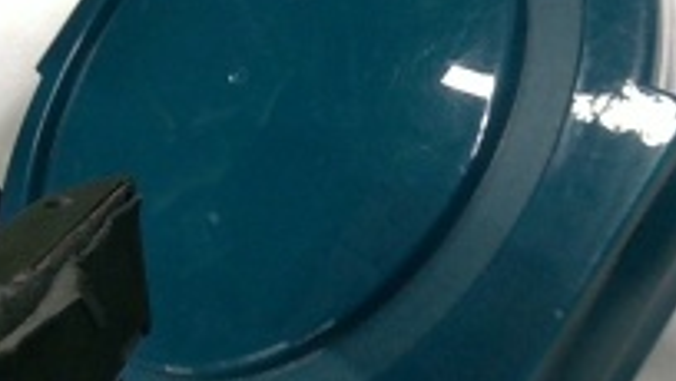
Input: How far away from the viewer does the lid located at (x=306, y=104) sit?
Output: ~12.2 centimetres
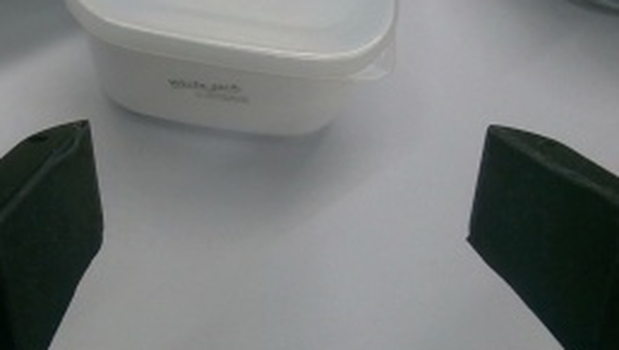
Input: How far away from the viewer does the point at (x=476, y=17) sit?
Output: ~27.7 centimetres
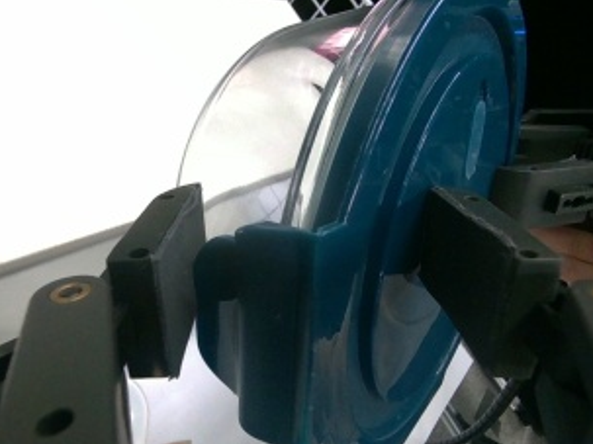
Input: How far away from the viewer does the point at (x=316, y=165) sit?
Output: ~9.1 centimetres
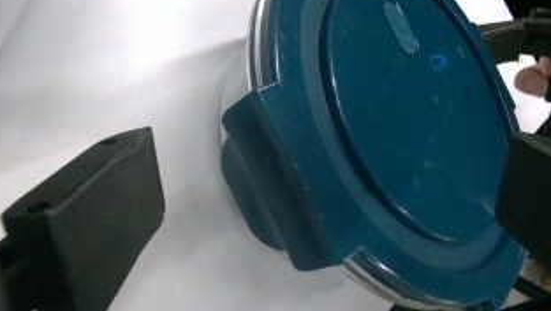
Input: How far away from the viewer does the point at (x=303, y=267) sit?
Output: ~10.1 centimetres
